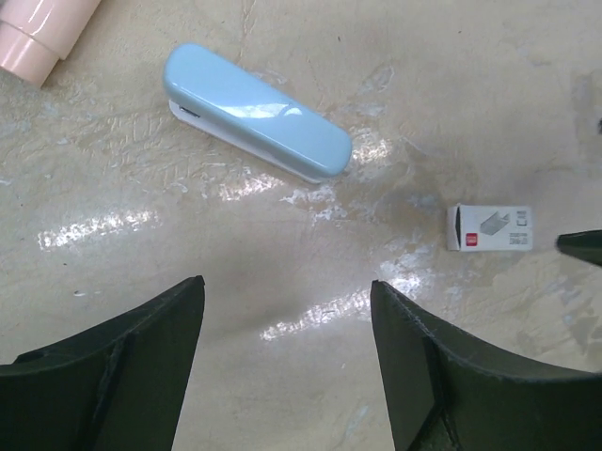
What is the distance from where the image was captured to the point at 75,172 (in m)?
0.207

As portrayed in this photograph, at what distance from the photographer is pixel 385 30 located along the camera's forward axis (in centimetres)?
24.6

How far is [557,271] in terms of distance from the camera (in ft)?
0.887

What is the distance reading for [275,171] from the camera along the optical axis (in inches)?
9.05

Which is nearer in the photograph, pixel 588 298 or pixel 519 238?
pixel 519 238

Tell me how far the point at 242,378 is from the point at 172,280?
0.240ft

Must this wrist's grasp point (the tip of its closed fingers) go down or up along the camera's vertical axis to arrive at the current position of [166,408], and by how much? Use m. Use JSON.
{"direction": "down", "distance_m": 0.029}

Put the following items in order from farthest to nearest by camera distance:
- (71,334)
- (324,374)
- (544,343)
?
(544,343), (324,374), (71,334)

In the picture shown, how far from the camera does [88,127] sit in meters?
0.209

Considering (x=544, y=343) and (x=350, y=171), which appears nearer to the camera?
(x=350, y=171)

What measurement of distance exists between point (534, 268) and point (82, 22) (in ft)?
1.074

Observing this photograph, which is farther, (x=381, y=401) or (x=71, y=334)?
(x=381, y=401)

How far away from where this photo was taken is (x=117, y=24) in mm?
213

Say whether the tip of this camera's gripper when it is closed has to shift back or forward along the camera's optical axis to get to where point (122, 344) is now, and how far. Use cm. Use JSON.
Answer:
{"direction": "back", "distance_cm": 6.6}

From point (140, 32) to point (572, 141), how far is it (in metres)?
0.310

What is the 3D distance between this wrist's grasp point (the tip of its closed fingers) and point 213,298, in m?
0.089

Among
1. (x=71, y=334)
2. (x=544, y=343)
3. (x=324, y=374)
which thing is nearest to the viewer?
(x=71, y=334)

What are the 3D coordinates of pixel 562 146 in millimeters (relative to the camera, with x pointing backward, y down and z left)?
(-273, -62, -193)

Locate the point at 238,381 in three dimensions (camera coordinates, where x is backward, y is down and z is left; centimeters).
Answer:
(-22.3, 9.4, 4.2)

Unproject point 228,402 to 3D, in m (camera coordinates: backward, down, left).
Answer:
(-0.221, 0.106, 0.048)

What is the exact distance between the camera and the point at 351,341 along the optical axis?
9.35 inches

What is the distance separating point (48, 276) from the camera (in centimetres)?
20.3

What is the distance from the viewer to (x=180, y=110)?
20.9 cm

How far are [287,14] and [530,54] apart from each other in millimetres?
183

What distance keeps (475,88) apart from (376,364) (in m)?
0.204

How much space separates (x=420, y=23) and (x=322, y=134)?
0.129 m

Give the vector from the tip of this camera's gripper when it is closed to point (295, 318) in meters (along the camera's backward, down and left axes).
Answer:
(-0.082, 0.032, -0.001)
